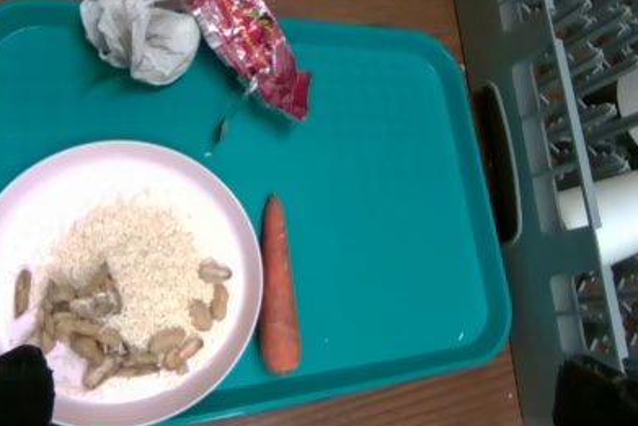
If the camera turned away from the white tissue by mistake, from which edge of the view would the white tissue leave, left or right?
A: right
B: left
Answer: B: left
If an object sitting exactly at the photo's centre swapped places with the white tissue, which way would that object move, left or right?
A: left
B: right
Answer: A: left
